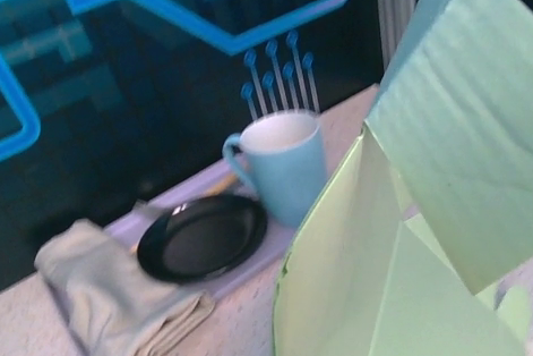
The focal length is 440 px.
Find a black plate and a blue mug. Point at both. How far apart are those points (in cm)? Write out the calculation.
Black plate: pixel (209, 234), depth ≈ 50.0 cm
Blue mug: pixel (292, 166), depth ≈ 42.5 cm
Offset across the image ≈ 11.1 cm
Depth offset = 50.0 - 42.5 = 7.5 cm
Distance = √(offset across the image² + depth offset²) = √(11.1² + 7.5²) = 13.4 cm
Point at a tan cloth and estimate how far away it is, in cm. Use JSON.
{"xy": [129, 316], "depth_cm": 39.3}
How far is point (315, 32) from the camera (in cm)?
64.0
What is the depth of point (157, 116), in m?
0.560
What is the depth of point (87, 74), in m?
0.497
